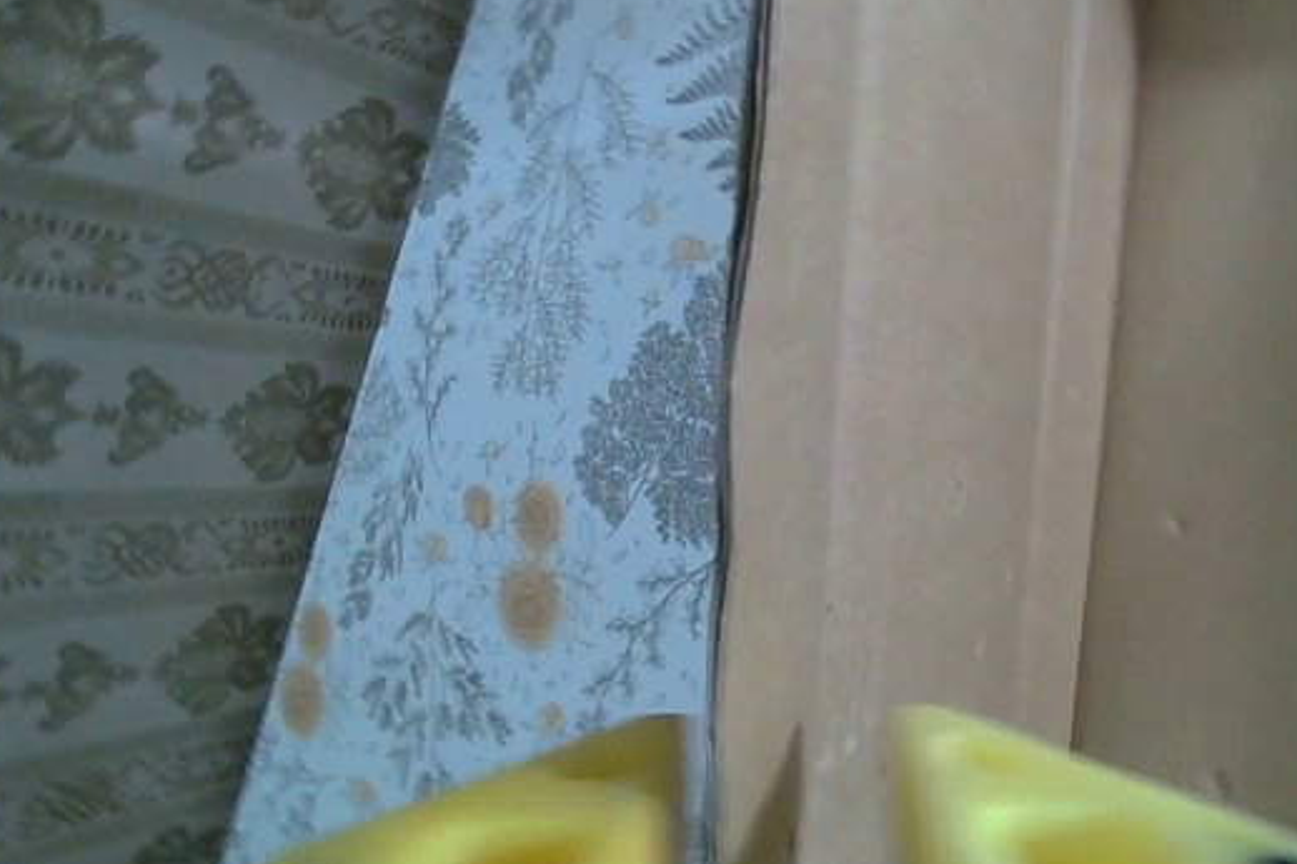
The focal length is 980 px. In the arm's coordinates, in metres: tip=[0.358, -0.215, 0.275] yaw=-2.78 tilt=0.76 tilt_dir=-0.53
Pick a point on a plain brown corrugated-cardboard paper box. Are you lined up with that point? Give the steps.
Plain brown corrugated-cardboard paper box: pixel (1235, 599)
Going straight down, the gripper lands at: (1191, 586)
Error right in the picture ≈ 0.013 m
Error up in the picture ≈ -0.004 m
Picture right, in the arm's axes = (cos(yaw), sin(yaw)) = (cos(-2.78), sin(-2.78)) = (-0.935, -0.354)
Picture up, in the arm's axes = (-sin(yaw), cos(yaw)) = (0.354, -0.935)
Move = error right × picture right + error up × picture up = 0.013 × (-0.935, -0.354) + (-0.004) × (0.354, -0.935) = (-0.014, -0.001) m
Target = tip + move = (0.358, -0.215) + (-0.014, -0.001) = (0.344, -0.216) m
Distance to move = √((-0.014)² + (-0.001)²) = 0.014 m
Lined up (within 0.02 m)? 0.014 < 0.02, so yes
